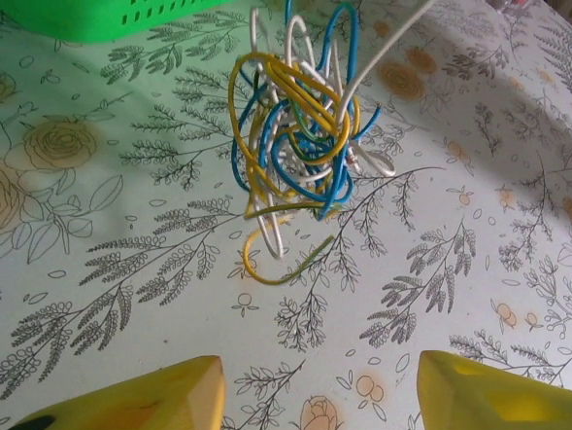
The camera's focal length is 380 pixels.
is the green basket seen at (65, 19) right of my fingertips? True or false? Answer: false
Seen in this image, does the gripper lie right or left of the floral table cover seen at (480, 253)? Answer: left
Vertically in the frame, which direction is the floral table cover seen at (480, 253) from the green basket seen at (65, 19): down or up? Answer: down
